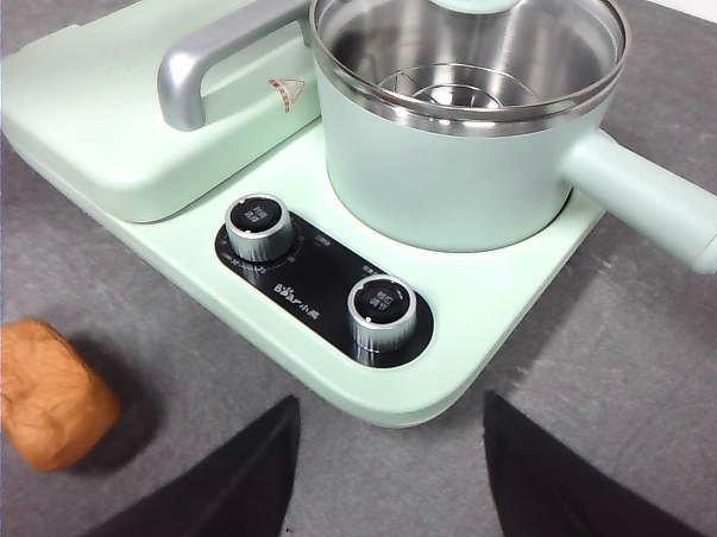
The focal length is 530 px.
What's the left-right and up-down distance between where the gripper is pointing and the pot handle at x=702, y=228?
Adjust 0.131 meters to the right and 0.011 meters up.

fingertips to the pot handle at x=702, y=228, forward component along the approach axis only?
Roughly 0.116 meters ahead of the tips.

